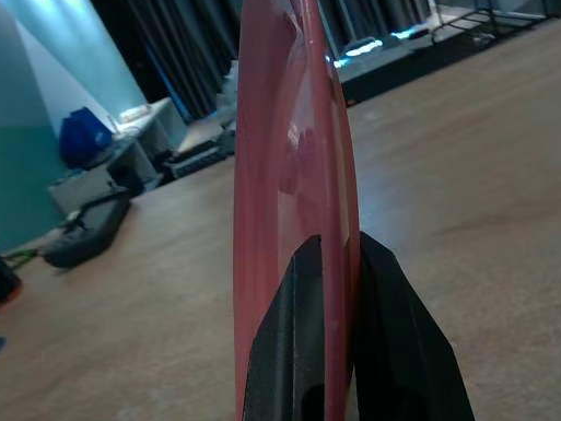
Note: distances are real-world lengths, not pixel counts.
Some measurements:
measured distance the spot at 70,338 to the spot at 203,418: 0.236 meters
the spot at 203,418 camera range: 0.275 meters
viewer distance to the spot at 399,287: 0.081 meters
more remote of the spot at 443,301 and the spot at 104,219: the spot at 104,219
